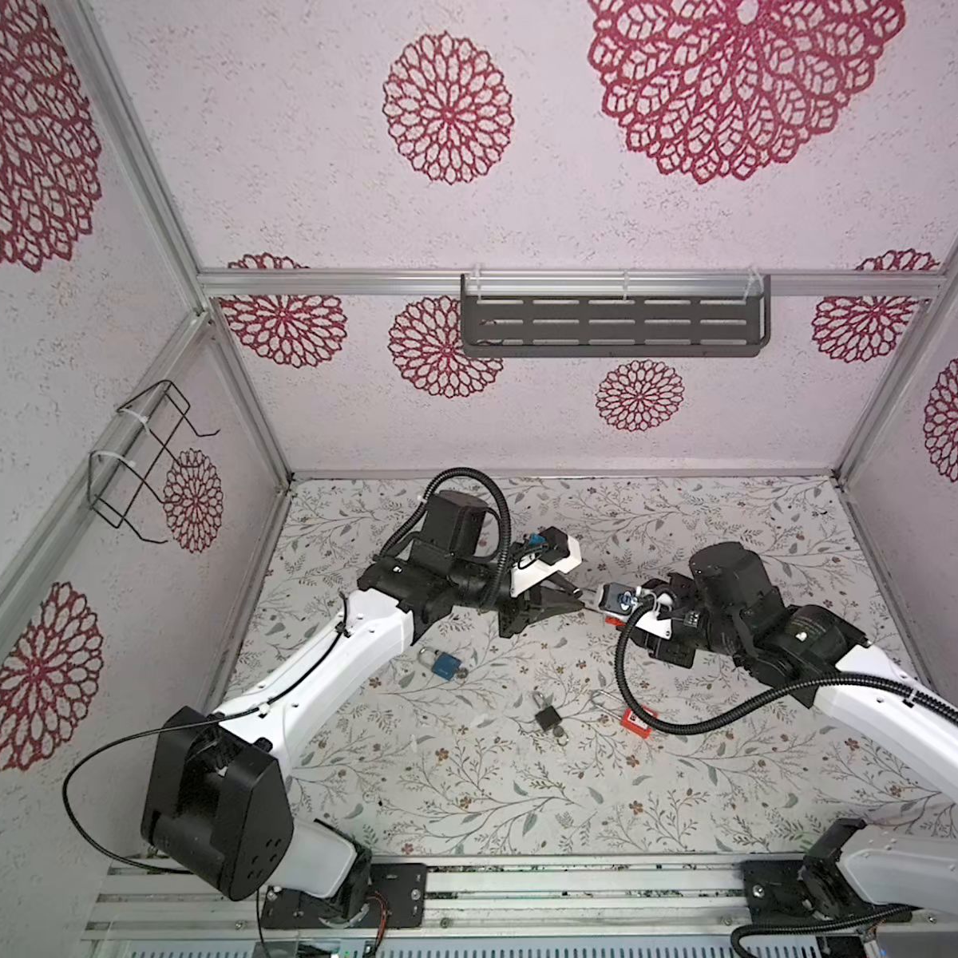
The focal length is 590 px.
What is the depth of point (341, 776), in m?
0.855
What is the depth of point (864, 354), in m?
1.077
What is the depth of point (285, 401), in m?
1.132
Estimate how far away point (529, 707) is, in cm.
92.1
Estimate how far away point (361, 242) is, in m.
0.906
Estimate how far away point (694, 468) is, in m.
1.275
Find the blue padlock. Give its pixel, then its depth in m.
(446, 666), 0.957 m
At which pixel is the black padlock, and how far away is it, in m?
(548, 716), 0.907 m
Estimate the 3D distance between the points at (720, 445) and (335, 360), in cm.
77.7
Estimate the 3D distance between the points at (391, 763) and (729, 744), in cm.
50.1
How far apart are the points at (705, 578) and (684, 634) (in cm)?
9.4
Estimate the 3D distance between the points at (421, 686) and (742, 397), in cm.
79.8
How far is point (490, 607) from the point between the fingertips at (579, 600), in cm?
12.3
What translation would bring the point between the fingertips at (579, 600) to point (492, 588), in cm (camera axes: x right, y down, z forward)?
-10.3, -2.2, -7.3
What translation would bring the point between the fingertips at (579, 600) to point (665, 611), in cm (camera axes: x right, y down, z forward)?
8.5, -0.1, -10.2
